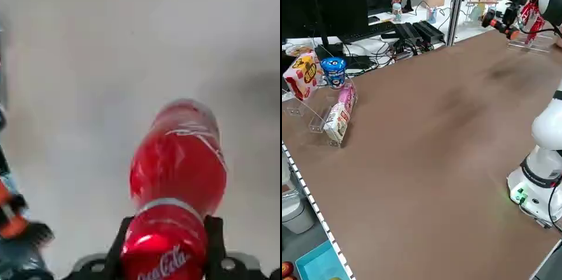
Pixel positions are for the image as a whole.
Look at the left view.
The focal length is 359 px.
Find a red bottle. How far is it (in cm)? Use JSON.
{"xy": [179, 179], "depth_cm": 16.4}
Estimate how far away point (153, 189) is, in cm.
16.1
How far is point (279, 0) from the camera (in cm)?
46.6
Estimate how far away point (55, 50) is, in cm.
87.4
